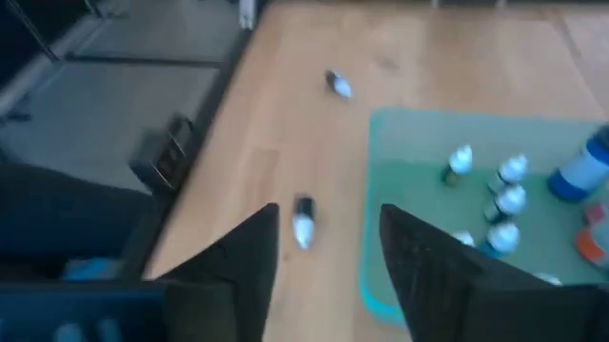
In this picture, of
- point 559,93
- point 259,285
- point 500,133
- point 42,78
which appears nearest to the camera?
point 259,285

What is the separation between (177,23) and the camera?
7.812ft

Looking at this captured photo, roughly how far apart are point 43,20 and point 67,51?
22.8cm

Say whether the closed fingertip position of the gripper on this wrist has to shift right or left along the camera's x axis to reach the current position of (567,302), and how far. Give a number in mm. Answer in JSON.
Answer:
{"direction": "right", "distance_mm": 24}

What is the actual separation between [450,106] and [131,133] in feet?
5.654

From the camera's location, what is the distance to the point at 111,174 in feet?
4.963

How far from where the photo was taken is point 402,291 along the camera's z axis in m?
0.089

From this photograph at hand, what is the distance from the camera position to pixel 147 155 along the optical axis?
292mm

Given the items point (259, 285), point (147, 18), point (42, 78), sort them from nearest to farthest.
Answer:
point (259, 285) → point (42, 78) → point (147, 18)

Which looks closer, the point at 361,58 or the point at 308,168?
the point at 308,168

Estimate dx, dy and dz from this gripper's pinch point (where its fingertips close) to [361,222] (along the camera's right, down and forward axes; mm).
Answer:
(46, 32, 190)

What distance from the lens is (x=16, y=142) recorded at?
1.705m

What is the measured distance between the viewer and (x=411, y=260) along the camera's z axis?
3.26 inches

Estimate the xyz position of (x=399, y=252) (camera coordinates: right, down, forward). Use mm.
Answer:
(28, 24, 91)

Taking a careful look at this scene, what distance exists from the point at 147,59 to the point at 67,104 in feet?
1.881

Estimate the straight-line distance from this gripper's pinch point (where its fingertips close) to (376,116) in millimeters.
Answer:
203

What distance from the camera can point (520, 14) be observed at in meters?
0.504

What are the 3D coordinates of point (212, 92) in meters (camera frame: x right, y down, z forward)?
(-0.126, -0.108, 0.427)

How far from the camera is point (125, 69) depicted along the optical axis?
2.048m

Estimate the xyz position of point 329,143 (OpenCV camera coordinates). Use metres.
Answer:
(0.031, -0.031, 0.361)

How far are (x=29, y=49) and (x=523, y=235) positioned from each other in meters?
2.721

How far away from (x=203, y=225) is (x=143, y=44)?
7.905 ft

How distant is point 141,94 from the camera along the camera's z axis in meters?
1.879

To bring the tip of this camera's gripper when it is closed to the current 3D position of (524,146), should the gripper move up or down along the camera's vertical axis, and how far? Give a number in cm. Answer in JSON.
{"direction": "up", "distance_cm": 4.3}

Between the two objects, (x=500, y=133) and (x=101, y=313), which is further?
(x=500, y=133)

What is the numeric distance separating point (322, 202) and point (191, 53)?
7.014ft

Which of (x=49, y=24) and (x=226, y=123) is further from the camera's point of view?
(x=49, y=24)
